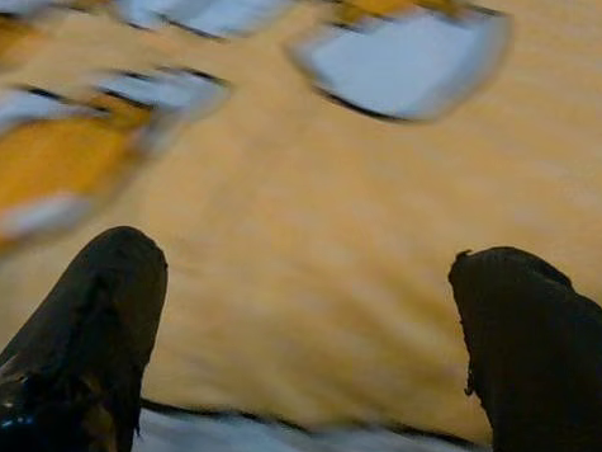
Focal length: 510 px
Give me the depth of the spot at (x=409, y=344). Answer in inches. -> 9.1
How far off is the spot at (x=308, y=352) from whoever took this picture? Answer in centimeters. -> 23.8
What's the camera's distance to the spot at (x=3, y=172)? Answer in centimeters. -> 30.3
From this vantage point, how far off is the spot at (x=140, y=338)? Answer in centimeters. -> 8.1
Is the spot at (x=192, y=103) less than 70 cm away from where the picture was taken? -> yes
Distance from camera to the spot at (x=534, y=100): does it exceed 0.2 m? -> yes
